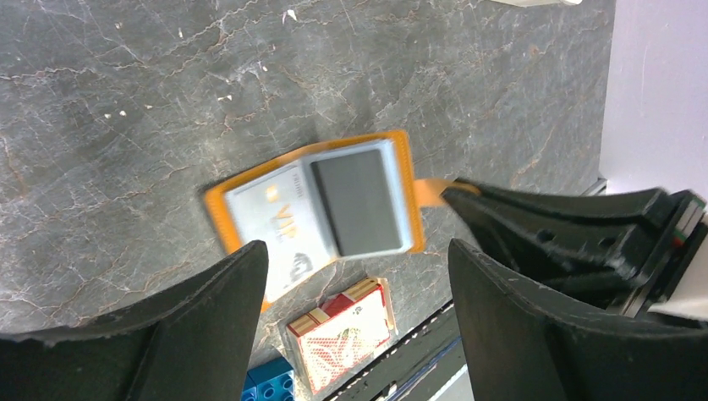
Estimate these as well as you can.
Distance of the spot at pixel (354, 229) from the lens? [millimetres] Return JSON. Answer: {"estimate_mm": 282}
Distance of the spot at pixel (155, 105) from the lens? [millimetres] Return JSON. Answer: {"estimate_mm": 211}
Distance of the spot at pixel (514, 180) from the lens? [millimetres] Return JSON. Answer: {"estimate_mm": 485}
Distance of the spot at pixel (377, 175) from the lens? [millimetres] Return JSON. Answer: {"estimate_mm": 258}
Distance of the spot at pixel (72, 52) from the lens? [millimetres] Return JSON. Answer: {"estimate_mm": 184}
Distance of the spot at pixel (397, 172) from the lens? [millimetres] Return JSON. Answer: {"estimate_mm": 256}
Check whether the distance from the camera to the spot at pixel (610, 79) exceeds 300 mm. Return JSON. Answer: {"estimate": true}
